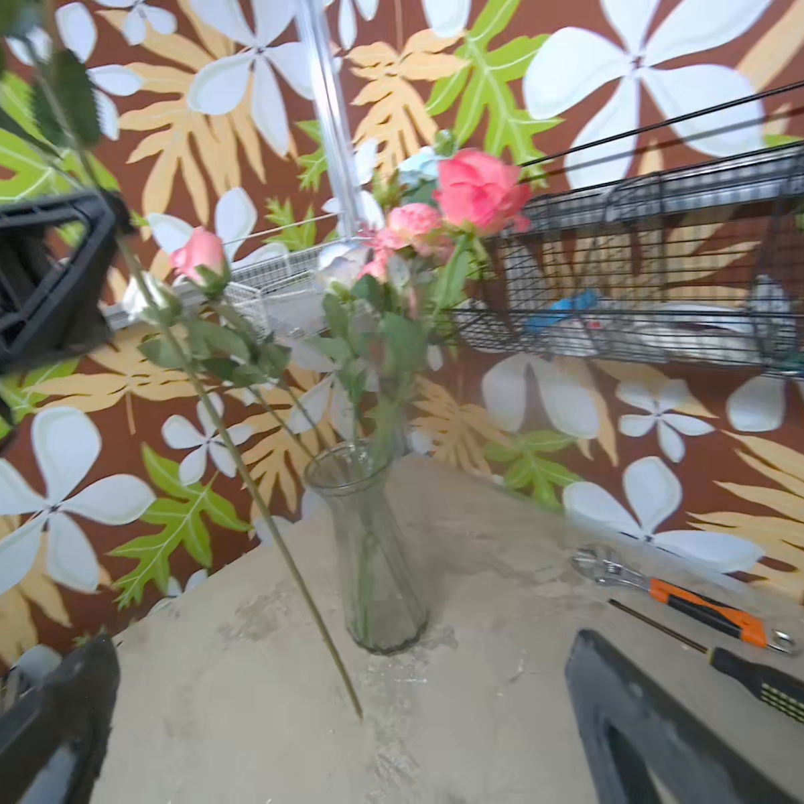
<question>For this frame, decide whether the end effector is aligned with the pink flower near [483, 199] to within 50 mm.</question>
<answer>nope</answer>
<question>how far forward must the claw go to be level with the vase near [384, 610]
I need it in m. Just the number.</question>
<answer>0.294</answer>
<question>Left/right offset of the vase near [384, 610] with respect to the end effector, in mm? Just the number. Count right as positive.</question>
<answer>48</answer>
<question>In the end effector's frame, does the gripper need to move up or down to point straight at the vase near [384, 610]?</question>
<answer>down</answer>
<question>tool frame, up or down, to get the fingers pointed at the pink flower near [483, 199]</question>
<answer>up</answer>
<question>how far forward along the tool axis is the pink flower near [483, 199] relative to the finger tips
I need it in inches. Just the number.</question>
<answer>12.0</answer>
